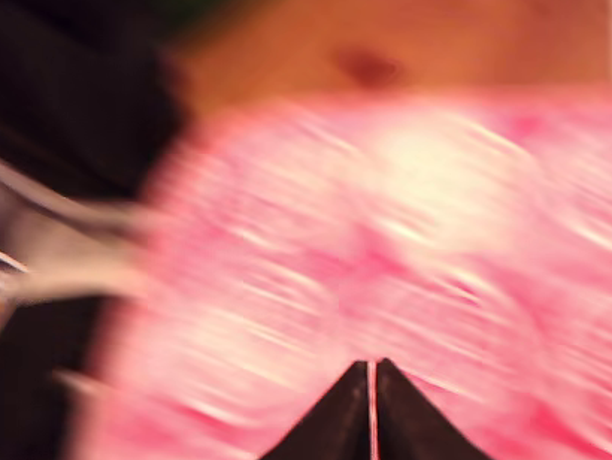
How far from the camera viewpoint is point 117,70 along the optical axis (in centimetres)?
36.7

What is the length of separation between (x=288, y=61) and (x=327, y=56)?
0.089ft

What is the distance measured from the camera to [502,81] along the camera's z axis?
401mm

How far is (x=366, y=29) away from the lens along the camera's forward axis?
46.2cm

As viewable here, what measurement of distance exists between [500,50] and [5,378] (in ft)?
1.10

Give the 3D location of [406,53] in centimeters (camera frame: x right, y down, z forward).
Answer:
(6.6, -11.5, 43.8)

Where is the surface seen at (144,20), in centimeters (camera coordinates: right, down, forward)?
(-8.8, -11.4, 37.7)

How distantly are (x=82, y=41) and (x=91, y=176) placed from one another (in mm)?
72

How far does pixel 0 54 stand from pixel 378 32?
0.761ft

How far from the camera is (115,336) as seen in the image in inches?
13.69

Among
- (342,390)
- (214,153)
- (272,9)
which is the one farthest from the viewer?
(272,9)

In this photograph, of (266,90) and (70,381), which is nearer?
(70,381)

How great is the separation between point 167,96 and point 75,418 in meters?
0.17

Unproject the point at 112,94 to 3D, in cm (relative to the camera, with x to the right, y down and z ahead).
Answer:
(-10.1, -7.1, 36.4)

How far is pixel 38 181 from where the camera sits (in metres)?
0.37

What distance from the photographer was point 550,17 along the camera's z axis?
1.397 ft

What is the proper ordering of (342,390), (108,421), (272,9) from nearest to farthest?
(342,390) → (108,421) → (272,9)

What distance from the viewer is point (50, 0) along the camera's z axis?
0.36m

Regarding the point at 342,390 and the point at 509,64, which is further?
the point at 509,64

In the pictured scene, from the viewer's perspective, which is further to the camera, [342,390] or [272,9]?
[272,9]

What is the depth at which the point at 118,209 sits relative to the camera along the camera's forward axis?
37.7cm

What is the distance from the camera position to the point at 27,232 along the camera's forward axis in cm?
37.4

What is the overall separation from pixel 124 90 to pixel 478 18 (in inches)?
9.15
